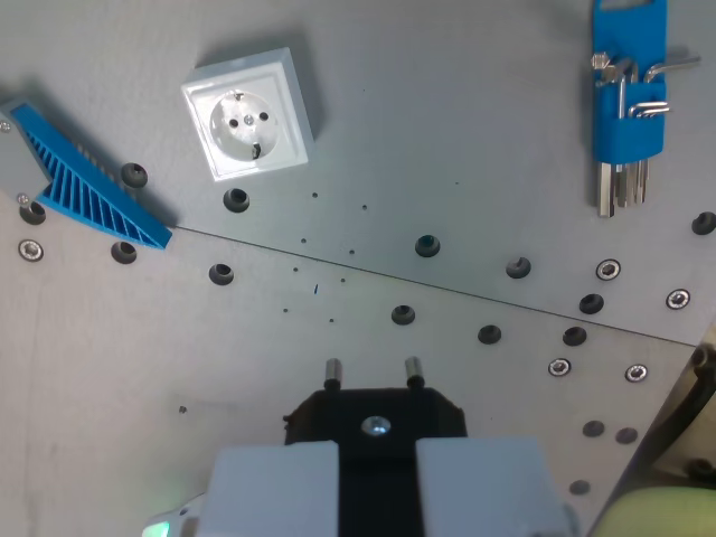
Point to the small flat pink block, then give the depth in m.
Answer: Not visible
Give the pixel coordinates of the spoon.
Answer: Not in view
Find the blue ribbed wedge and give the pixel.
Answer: (88, 179)
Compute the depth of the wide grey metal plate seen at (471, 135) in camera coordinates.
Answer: Around 0.456 metres
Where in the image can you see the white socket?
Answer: (246, 114)
